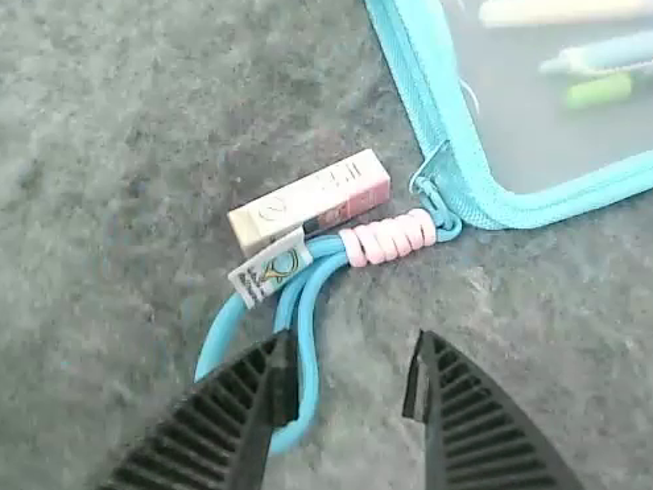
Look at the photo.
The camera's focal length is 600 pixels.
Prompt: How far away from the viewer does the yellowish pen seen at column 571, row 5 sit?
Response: It's about 25.4cm away.

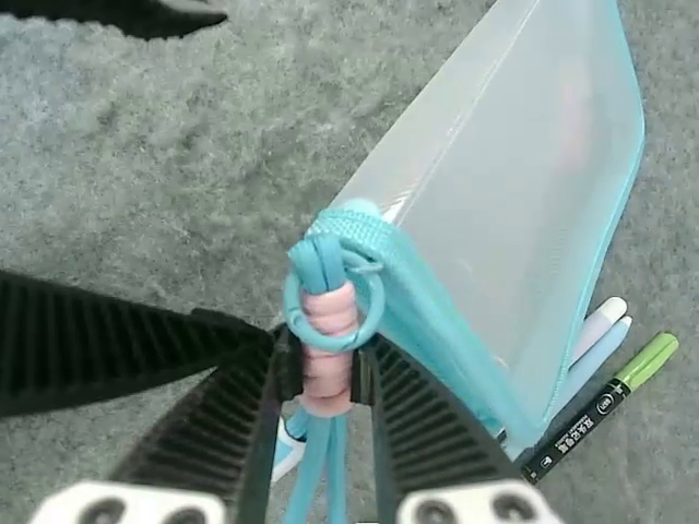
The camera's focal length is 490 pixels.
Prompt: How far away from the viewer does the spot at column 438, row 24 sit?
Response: It's about 28.3cm away.

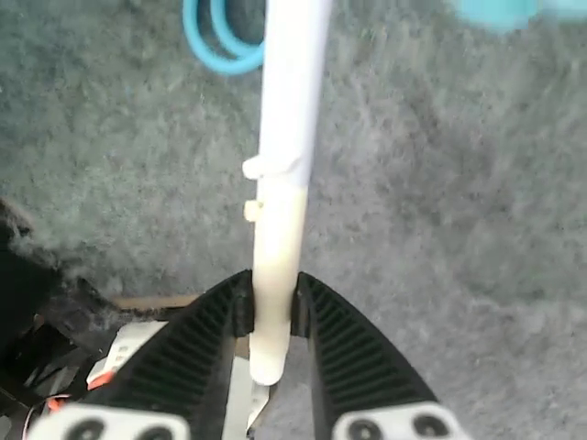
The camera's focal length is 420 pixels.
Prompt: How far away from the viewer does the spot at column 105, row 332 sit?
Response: It's about 25.3cm away.

